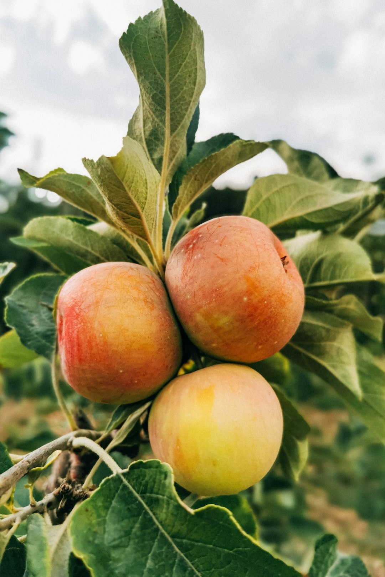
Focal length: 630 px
(1) Hey, how wide's the ripe apple at (235,290)?
Solution: 0.072m
(2) need distance the green leaf at (301,203) to the ripe apple at (235,290)
Solution: 0.085m
(3) Between the green leaf at (301,203) and the ripe apple at (235,290), which is further from where the shot was taken?
Solution: The green leaf
